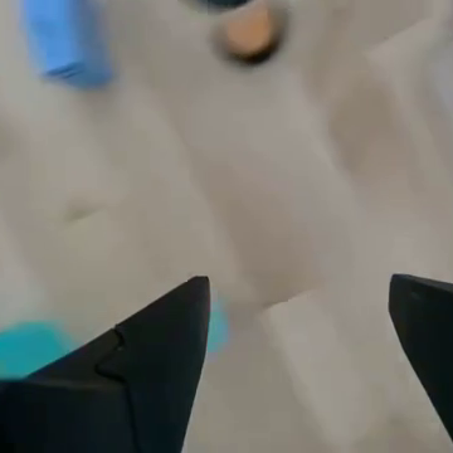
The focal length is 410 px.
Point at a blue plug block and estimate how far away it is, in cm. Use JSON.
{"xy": [62, 20], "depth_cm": 22.8}
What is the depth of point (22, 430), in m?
0.037
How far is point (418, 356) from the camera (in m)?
0.092
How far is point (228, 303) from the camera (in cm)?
28.6
